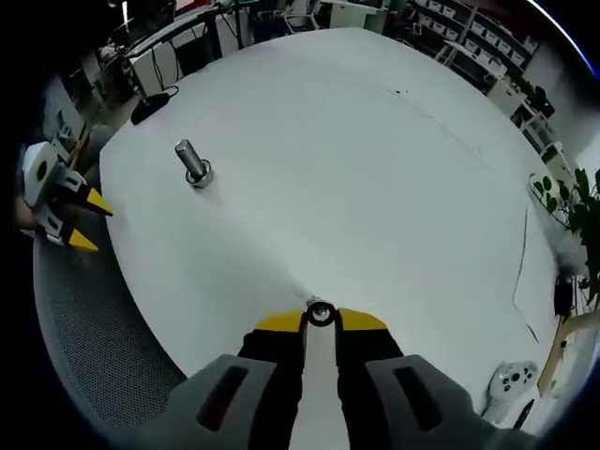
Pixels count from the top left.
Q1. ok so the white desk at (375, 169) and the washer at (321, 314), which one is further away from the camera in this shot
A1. the white desk

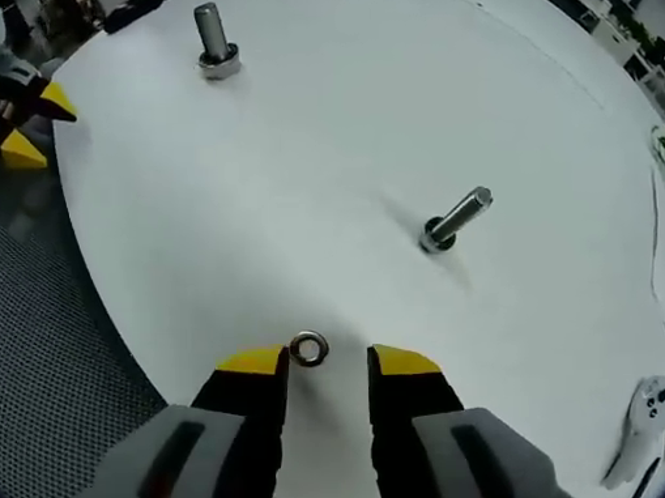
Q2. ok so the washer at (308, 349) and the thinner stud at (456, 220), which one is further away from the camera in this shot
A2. the washer

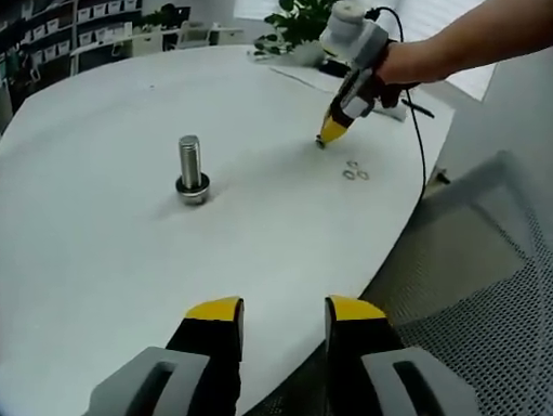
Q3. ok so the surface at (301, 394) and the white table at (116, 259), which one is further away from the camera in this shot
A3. the white table at (116, 259)

